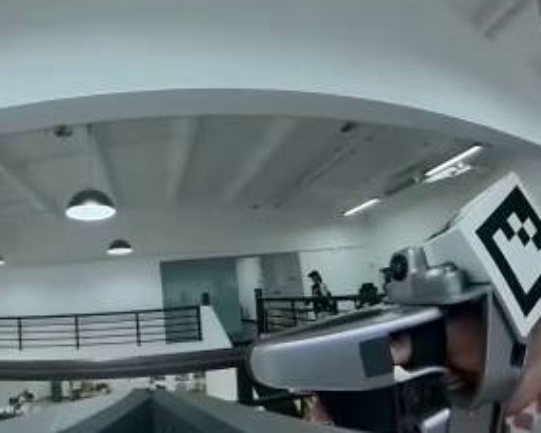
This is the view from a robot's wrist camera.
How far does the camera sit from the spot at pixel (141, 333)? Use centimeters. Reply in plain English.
From the viewpoint of this photo, the spot at pixel (141, 333) is 588 cm away.
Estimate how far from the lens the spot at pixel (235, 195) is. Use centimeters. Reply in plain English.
In this image, the depth of the spot at pixel (235, 195) is roughly 690 cm.
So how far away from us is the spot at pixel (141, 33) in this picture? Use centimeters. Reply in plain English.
From the look of it, the spot at pixel (141, 33) is 128 cm from the camera.
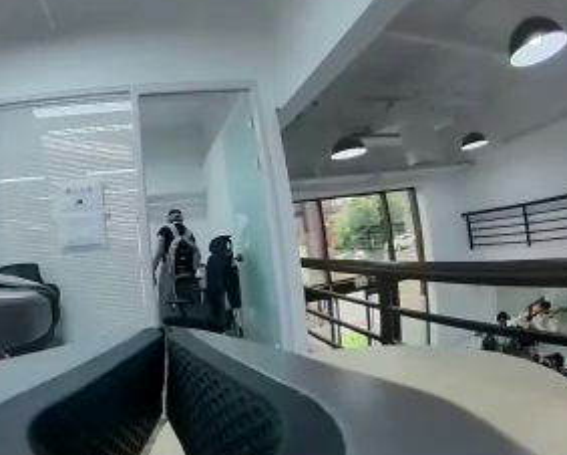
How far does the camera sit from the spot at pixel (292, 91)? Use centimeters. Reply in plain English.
From the viewpoint of this photo, the spot at pixel (292, 91) is 206 cm away.
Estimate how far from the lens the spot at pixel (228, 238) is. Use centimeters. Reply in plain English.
In this image, the depth of the spot at pixel (228, 238) is roughly 272 cm.
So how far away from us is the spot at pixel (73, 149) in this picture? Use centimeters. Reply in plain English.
From the look of it, the spot at pixel (73, 149) is 169 cm from the camera.
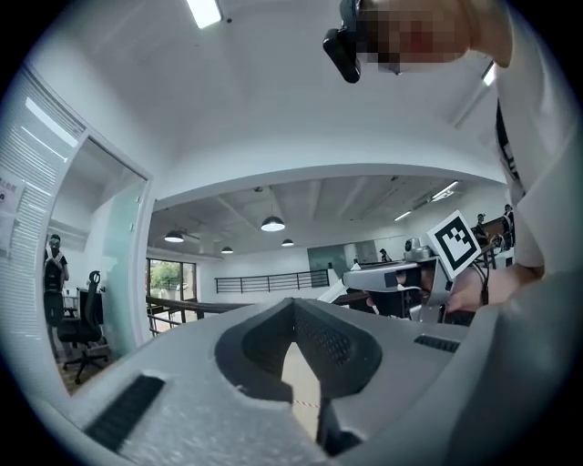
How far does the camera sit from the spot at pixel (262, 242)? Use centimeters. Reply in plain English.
From the viewpoint of this photo, the spot at pixel (262, 242) is 668 cm away.
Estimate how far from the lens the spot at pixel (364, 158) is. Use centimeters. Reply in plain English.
In this image, the depth of the spot at pixel (364, 158) is roughly 121 cm.
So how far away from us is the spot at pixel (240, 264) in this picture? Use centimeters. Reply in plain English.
From the look of it, the spot at pixel (240, 264) is 647 cm from the camera.
